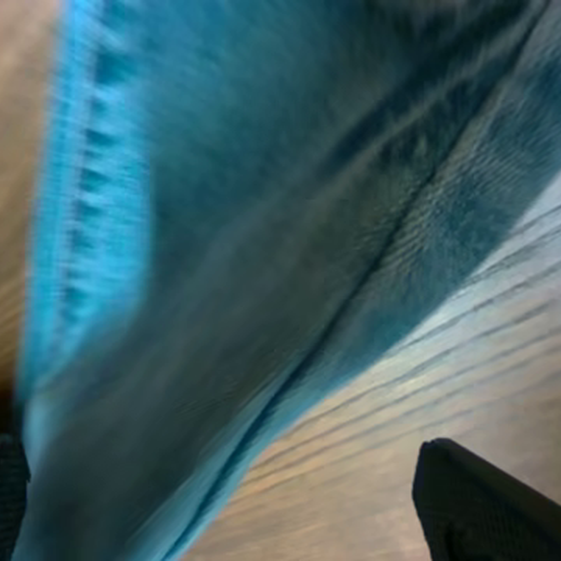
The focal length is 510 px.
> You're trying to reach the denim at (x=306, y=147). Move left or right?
right
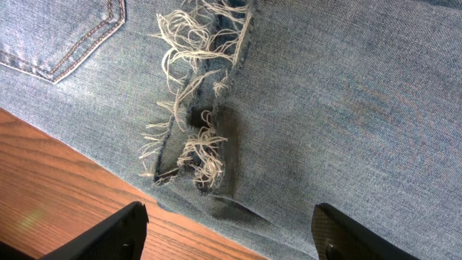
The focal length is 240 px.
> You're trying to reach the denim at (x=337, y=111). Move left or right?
right
